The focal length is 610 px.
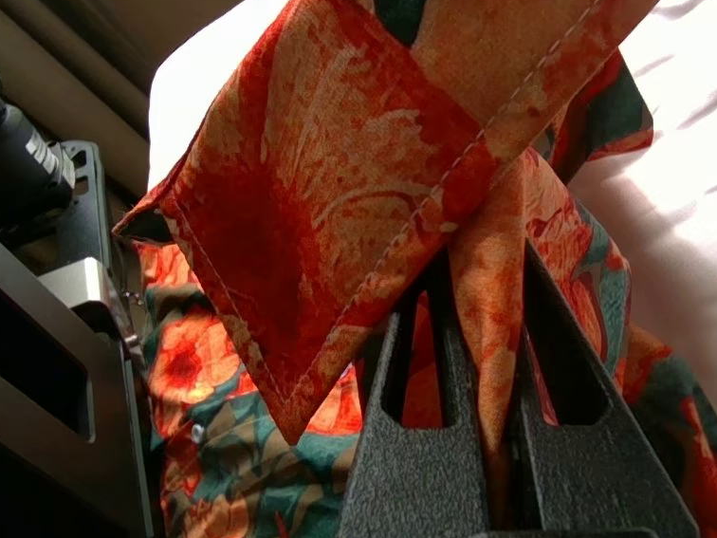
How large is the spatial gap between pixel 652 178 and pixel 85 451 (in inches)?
15.61

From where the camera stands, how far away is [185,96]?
724 mm

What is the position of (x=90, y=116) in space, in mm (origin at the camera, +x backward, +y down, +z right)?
(-1403, -337, -586)

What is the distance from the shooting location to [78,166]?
27.68 inches

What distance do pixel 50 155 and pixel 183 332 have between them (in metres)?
0.294

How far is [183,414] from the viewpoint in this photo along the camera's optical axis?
1.455 ft

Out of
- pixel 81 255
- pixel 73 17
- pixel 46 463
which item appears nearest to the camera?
pixel 46 463

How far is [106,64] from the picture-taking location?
4.585 feet

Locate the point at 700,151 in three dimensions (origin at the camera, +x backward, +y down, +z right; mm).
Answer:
(-363, -74, 215)

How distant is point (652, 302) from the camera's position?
1.060 feet

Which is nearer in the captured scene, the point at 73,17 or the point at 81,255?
the point at 81,255

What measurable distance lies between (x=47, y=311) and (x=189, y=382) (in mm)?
106

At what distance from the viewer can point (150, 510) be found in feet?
1.444

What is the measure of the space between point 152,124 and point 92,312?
0.288 m

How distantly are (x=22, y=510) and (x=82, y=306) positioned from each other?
0.222 metres

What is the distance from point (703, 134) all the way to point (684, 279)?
0.360 ft

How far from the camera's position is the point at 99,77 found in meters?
1.396

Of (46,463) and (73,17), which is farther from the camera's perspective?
(73,17)

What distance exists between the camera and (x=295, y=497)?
1.177 ft

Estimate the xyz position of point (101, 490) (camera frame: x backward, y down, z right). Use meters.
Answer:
(-0.397, 0.137, -0.159)

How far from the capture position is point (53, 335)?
1.409 ft

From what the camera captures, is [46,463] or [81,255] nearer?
[46,463]

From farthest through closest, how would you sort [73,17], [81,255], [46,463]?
[73,17] → [81,255] → [46,463]
